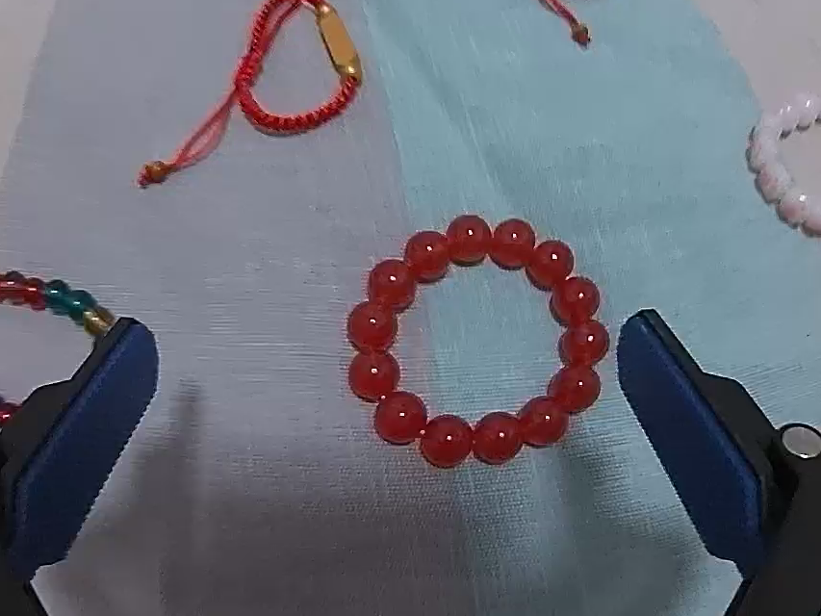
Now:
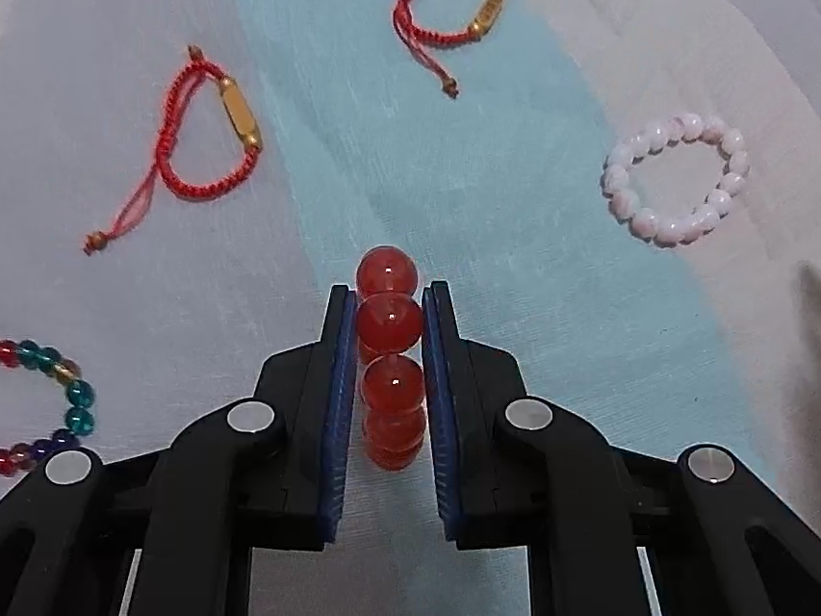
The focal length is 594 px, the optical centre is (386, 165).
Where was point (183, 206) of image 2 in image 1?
[262, 139]
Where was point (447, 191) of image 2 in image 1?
[575, 148]
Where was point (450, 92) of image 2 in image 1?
[581, 41]
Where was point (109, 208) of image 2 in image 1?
[175, 138]
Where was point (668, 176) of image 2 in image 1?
[814, 157]
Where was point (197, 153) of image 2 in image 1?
[285, 82]
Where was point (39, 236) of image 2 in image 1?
[92, 165]
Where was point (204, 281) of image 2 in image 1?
[279, 229]
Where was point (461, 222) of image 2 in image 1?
[591, 186]
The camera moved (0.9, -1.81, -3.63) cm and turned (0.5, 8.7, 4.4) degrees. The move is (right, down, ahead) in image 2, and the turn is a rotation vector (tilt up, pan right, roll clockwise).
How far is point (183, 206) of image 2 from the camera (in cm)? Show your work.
Same point in image 1: (262, 139)
Lens distortion: too large to triangulate
Depth by eye ≈ 22.4 cm
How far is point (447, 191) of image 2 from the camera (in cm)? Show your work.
Same point in image 1: (575, 148)
Lens distortion: small
Corrected for the turn = (575, 148) rotated by (-0.5, -8.7, -4.4) degrees = (478, 143)
Parallax in y = 143 - 191 = -48 px
Pixels from centre = 143 - 165 = -22 px
Depth = (focal length * move down - pixels from centre * move ahead) / parallax = (594 * (-1.81) - (-22) * (-3.63)) / (-48) = (-1075.14 - 79.86) / (-48) = -1155 / (-48) = 24.1 cm
